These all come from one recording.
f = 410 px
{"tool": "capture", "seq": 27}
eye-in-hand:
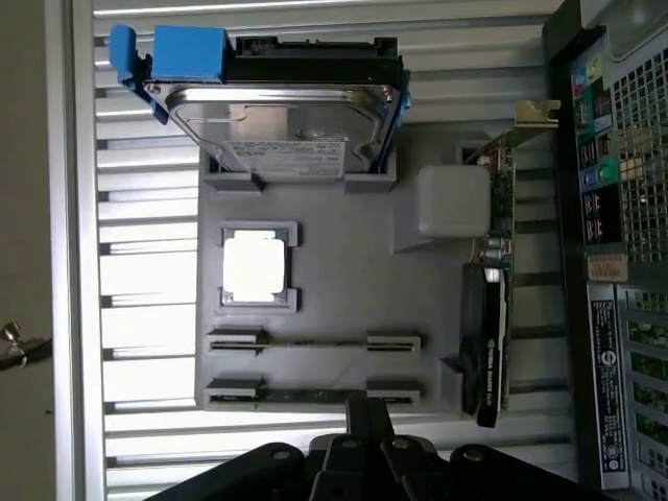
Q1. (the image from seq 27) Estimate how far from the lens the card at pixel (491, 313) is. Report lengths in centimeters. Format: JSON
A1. {"value_cm": 22.5}

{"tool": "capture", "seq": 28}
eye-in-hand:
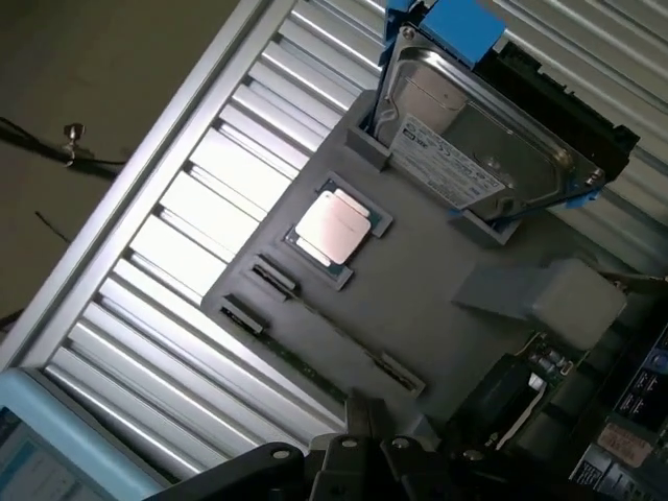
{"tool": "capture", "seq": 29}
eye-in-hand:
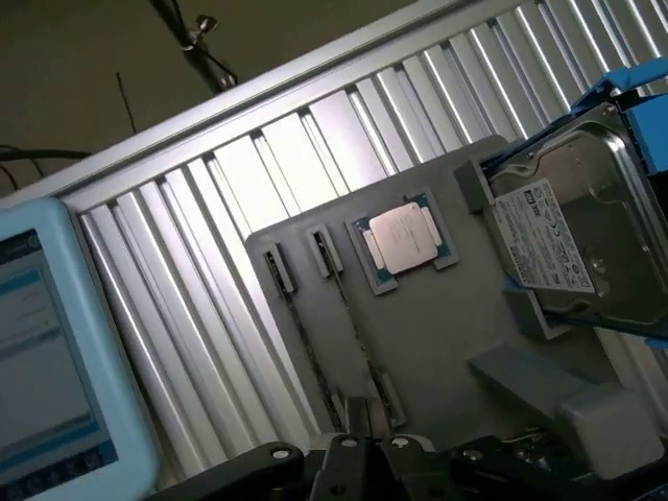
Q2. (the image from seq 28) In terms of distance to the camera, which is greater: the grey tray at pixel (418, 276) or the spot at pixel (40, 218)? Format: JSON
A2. {"value": "spot at pixel (40, 218)"}

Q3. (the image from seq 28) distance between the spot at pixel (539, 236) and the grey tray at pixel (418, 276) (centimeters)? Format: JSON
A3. {"value_cm": 9.3}

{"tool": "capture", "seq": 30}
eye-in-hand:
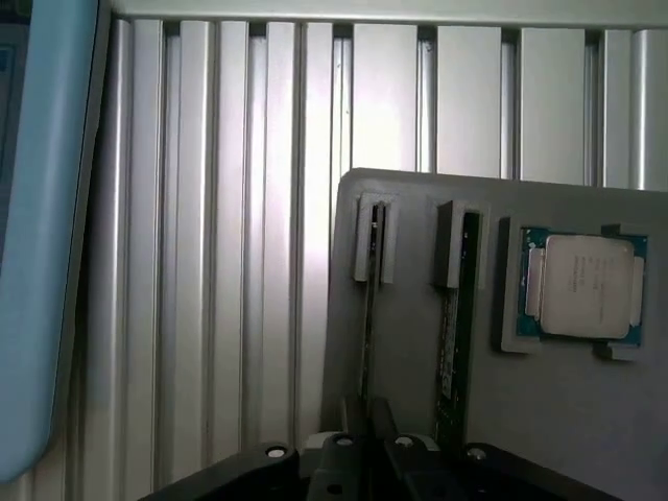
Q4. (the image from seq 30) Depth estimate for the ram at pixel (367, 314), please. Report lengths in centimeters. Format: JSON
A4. {"value_cm": 17.7}

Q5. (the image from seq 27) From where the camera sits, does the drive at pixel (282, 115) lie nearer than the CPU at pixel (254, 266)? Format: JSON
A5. {"value": true}

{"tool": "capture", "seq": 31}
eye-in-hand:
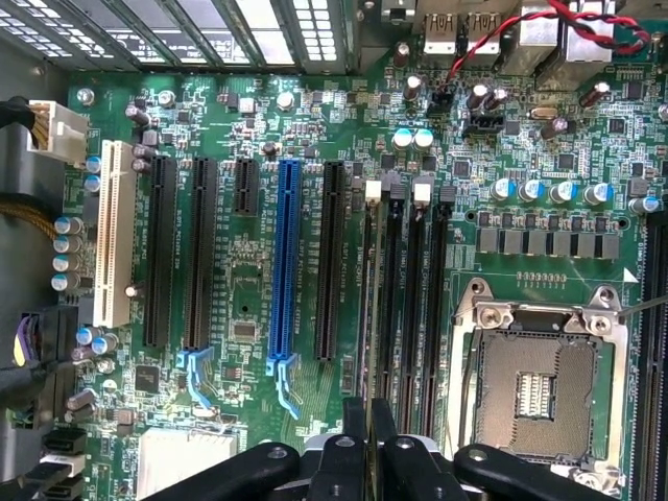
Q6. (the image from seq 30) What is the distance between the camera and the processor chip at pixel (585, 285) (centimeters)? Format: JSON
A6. {"value_cm": 16.8}

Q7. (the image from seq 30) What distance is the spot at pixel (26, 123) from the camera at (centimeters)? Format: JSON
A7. {"value_cm": 15.5}

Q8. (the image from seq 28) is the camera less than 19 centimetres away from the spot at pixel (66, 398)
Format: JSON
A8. {"value": false}

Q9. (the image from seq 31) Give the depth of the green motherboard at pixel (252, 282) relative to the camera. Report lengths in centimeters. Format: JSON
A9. {"value_cm": 19.8}

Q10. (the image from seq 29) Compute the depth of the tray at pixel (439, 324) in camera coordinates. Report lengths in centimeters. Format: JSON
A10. {"value_cm": 29.5}

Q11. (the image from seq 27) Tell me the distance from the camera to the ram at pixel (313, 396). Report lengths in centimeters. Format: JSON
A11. {"value_cm": 28.8}

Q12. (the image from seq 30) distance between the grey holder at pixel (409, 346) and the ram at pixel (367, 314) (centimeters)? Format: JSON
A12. {"value_cm": 2.4}

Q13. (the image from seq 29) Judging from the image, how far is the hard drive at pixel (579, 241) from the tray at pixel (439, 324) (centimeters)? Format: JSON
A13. {"value_cm": 12.2}

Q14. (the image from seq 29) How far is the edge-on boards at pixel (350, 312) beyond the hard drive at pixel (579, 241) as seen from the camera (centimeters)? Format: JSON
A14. {"value_cm": 10.0}

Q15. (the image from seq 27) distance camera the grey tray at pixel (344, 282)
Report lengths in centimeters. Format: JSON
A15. {"value_cm": 29.8}

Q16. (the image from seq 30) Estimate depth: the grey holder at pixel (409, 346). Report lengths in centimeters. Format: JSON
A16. {"value_cm": 18.0}

